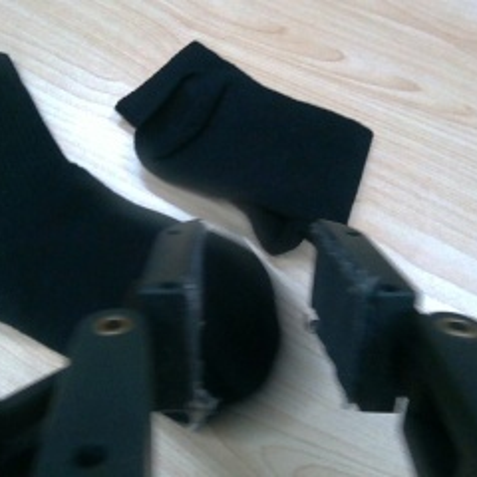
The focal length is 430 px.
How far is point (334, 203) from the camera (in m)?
0.21
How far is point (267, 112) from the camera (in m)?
0.24
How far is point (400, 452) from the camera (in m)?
0.18
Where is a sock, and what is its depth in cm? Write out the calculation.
Position in the image: (235, 142)
Edges: (129, 95), (351, 206)
Span in pixels = √((351 - 129)² + (206 - 95)²) = 248 px
Real span ≈ 13.4 cm
Distance from the camera = focal length · real span / span in pixels = 430 · 13.4 / 248 = 23.2 cm
